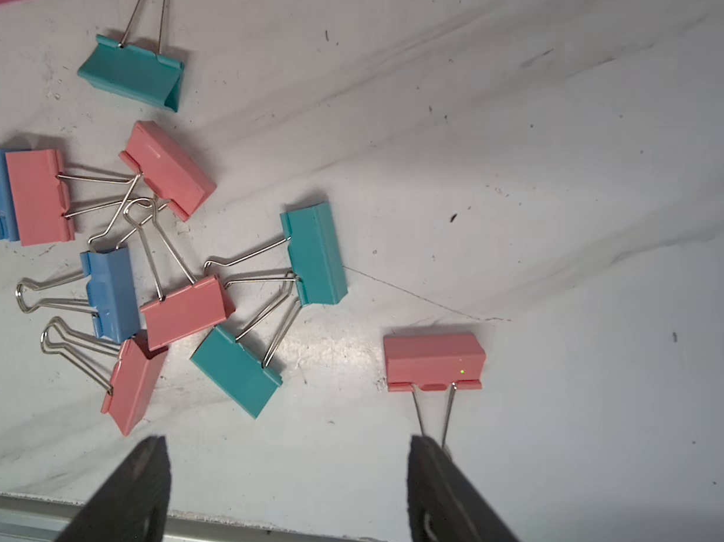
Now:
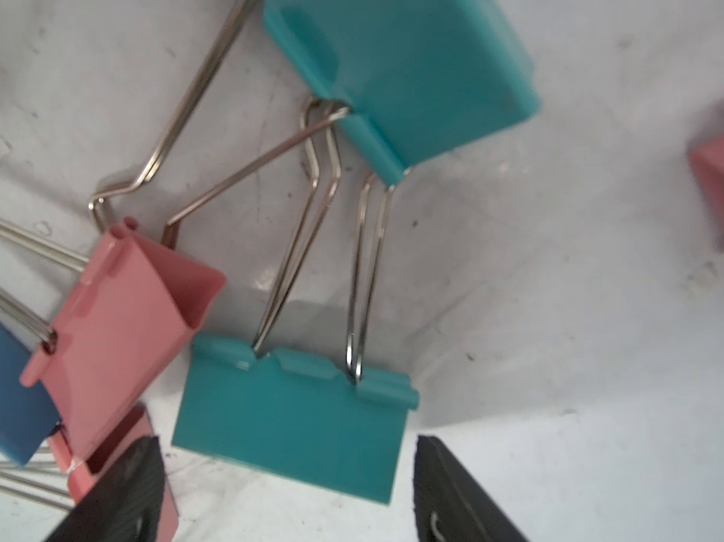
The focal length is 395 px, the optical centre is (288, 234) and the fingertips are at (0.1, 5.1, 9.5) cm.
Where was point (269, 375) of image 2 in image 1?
[235, 351]
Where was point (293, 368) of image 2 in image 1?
[245, 352]
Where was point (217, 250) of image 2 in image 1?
[238, 298]
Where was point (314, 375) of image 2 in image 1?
[250, 358]
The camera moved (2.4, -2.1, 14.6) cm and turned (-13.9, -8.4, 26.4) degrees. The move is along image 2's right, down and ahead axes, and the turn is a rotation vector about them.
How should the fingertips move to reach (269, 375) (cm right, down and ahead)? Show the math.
Same point in image 1: (235, 351)
Lens distortion: small
Corrected for the turn = (235, 351) rotated by (13.9, 8.4, -26.4) degrees = (326, 253)
Shift in y = 253 − 375 = -122 px
Pixels from centre = 253 − 234 = 19 px
Depth = (focal length × move down − pixels from centre × move ahead) / shift = (395 × (-2.1) − 19 × 14.6) / (-122) = (-829.5 − 277.4) / (-122) = -1106.9 / (-122) = 9.1 cm
Right of the camera ≈ -0.4 cm
Down from the camera ≈ 3.0 cm
Offset = (right, down, depth) − fingertips = (-0.4, 3.0, 9.1) − (0.1, 5.1, 9.5) = (-0.5, -2.1, -0.4) cm
Between the fingers? no
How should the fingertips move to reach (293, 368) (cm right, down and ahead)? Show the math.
Same point in image 1: (245, 352)
Lens distortion: small
Corrected for the turn = (245, 352) rotated by (13.9, 8.4, -26.4) degrees = (335, 250)
Shift in y = 250 − 368 = -118 px
Pixels from centre = 250 − 234 = 16 px
Depth = (focal length × move down − pixels from centre × move ahead) / shift = (395 × (-2.1) − 16 × 14.6) / (-118) = (-829.5 − 233.6) / (-118) = -1063.1 / (-118) = 9.0 cm
Right of the camera ≈ 0.1 cm
Down from the camera ≈ 2.8 cm
Offset = (right, down, depth) − fingertips = (0.1, 2.8, 9.0) − (0.1, 5.1, 9.5) = (0.0, -2.3, -0.5) cm
Between the fingers? no
